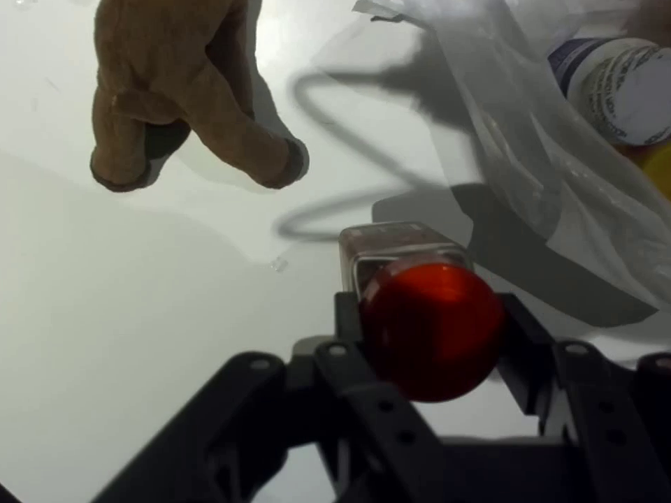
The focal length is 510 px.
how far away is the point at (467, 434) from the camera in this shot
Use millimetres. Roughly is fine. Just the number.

390

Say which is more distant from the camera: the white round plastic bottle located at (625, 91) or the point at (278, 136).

point at (278, 136)

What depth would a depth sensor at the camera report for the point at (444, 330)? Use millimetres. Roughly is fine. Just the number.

147

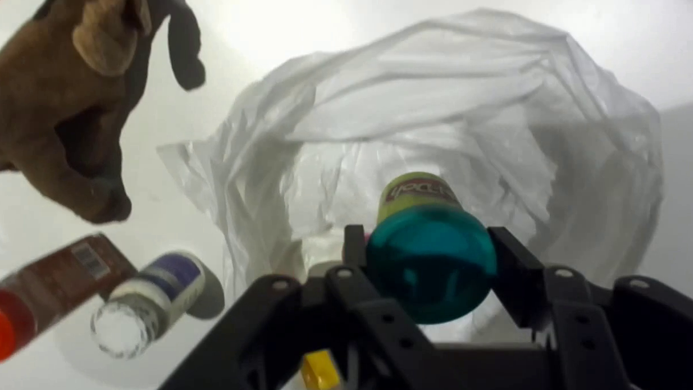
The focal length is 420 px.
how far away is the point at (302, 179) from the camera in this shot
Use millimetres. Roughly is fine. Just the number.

317

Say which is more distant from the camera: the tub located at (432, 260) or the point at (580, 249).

point at (580, 249)

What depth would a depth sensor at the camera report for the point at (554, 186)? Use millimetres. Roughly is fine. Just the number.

294

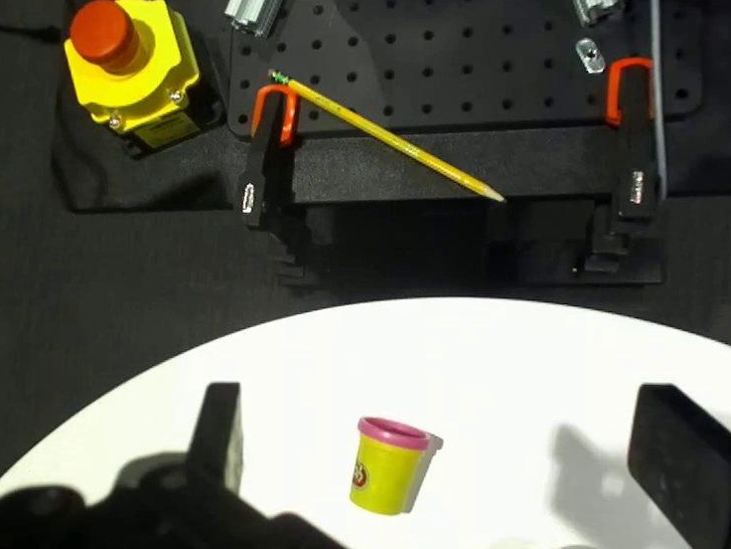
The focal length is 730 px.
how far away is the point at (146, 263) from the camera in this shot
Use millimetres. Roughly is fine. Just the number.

1376

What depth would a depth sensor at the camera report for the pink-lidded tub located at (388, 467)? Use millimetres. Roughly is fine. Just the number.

475

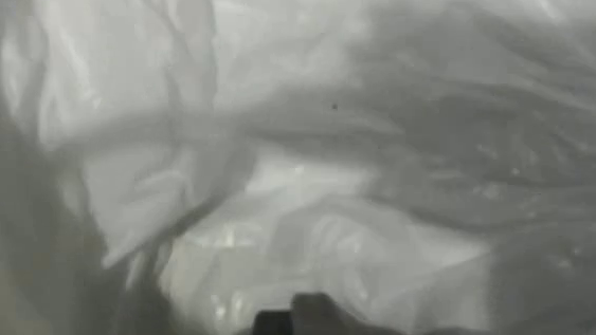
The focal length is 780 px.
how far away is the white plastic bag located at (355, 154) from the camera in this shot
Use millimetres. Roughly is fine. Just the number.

165

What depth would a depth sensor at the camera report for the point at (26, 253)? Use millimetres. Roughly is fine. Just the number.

156

